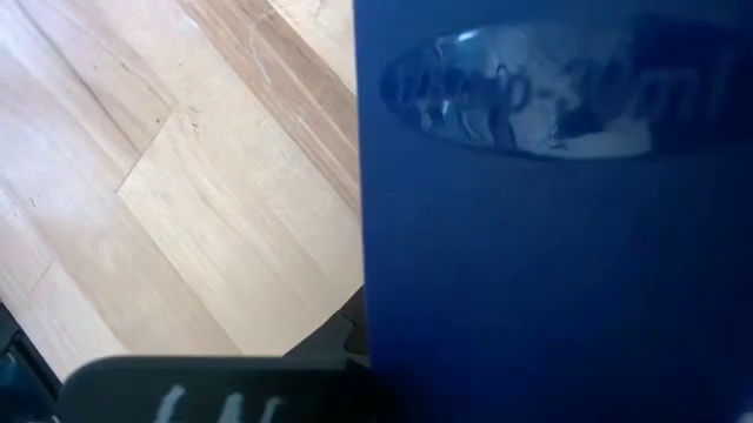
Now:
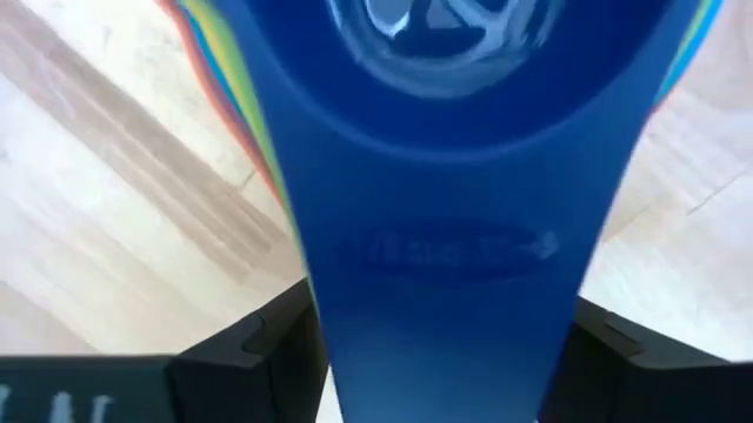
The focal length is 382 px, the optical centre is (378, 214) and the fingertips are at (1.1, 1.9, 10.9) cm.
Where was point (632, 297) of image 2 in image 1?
out of view
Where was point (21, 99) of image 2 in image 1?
[224, 70]
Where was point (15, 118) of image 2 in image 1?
[214, 90]
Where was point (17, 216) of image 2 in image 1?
[194, 192]
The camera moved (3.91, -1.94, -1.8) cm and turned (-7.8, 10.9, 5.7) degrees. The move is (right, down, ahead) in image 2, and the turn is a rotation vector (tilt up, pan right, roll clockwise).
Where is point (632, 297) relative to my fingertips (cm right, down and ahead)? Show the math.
Match in image 1: out of view, so can't triangulate
Depth by eye ≈ 12.7 cm
Right of the camera = (x - centre x) · depth / focal length = (632 - 378) · 12.7 / 382 = 8.4 cm
Down from the camera = (y - centre y) · depth / focal length = (297 - 214) · 12.7 / 382 = 2.8 cm
From the fingertips = (right, down, depth) - fingertips = (8.4, 2.8, 12.7) - (1.1, 1.9, 10.9) = (7.3, 0.9, 1.8) cm
Between the fingers? no
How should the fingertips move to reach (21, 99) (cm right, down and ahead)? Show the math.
Match in image 1: (224, 70)
Lens distortion: small
Without the rotation = (224, 70) rotated by (7.8, -10.9, -5.7) degrees = (97, 10)
Disparity in y = 10 - 99 = -89 px
Pixels from centre = 10 - 214 = -204 px
Depth = (focal length · move down - pixels from centre · move ahead) / disparity = (382 · (-1.94) - (-204) · (-1.8)) / (-89) = (-741.08 - 367.2) / (-89) = -1108.28 / (-89) = 12.5 cm
Right of the camera = (x - centre x) · depth / focal length = (21 - 378) · 12.5 / 382 = -11.7 cm
Down from the camera = (y - centre y) · depth / focal length = (99 - 214) · 12.5 / 382 = -3.8 cm
From the fingertips = (right, down, depth) - fingertips = (-11.7, -3.8, 12.5) - (1.1, 1.9, 10.9) = (-12.8, -5.7, 1.6) cm
Between the fingers? no
